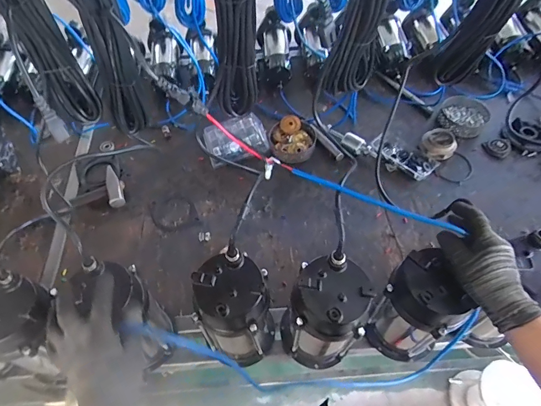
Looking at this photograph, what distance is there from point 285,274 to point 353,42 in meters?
0.51

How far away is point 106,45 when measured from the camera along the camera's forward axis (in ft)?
1.68

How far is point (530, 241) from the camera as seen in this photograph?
599mm

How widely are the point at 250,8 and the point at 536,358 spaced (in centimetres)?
58.7

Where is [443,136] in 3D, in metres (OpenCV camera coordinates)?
(0.501, -0.195, 1.087)

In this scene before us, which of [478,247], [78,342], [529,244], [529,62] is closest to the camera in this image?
[78,342]

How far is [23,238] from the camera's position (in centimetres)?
87.8

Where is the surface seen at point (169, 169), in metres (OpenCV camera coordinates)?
(-0.289, -0.094, 1.021)

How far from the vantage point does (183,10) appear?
847mm

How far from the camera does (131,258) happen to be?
0.87 meters

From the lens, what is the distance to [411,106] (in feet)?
3.89

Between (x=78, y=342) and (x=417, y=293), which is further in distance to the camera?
(x=417, y=293)

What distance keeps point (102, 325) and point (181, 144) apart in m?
0.72

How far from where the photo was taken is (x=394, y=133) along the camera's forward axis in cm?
110.6

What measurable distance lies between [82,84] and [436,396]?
1550 millimetres

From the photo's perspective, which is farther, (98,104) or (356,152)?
(356,152)

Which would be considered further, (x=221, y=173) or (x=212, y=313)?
(x=221, y=173)

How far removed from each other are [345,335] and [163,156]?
28.53 inches

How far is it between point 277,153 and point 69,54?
589mm

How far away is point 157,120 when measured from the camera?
3.669 ft

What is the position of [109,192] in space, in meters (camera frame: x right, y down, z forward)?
(-0.426, -0.028, 0.935)

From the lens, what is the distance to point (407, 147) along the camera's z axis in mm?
1076

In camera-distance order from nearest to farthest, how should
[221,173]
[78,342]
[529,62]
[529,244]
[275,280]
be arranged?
[78,342], [529,244], [275,280], [221,173], [529,62]
